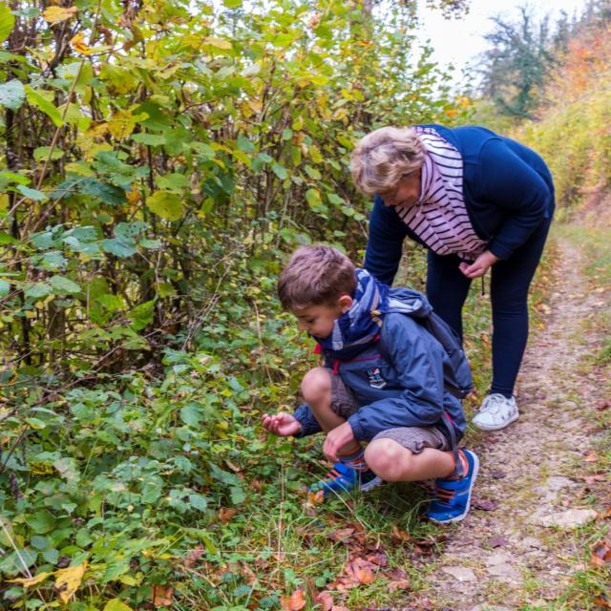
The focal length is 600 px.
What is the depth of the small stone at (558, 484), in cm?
255.1
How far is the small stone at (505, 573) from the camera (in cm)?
204.7
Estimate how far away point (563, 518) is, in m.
2.246
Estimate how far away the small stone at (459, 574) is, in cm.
208.0
